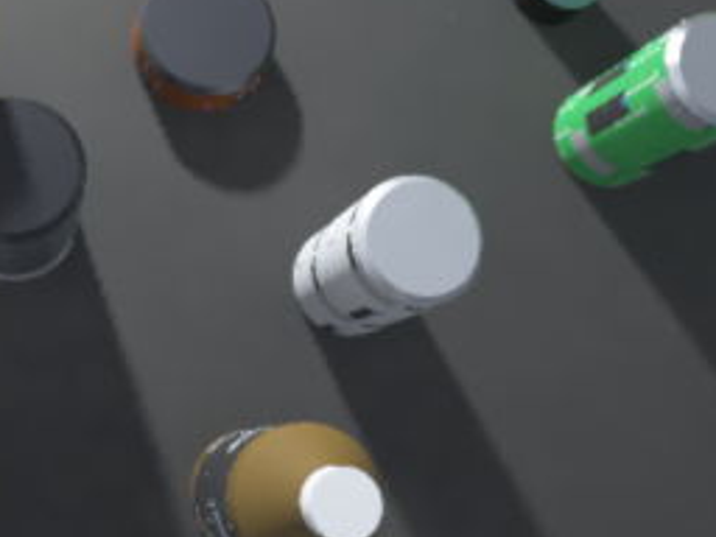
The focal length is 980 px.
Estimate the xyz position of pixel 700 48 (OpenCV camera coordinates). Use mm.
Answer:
(176, -118, 572)

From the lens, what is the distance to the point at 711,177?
70.9 cm

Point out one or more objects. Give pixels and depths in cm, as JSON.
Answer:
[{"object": "can", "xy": [202, 37], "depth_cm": 57.5}, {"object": "bottle", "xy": [289, 499], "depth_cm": 42.3}]

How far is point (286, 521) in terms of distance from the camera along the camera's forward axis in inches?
16.71

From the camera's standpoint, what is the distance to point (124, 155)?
0.582 m

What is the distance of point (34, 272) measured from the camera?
0.533 metres

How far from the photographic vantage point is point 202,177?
59.5 centimetres

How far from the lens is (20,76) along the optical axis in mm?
570

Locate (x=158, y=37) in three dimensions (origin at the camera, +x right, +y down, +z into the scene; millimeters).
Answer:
(-118, -136, 566)

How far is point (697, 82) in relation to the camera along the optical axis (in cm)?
56.7

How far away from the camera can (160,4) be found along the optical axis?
0.571 meters
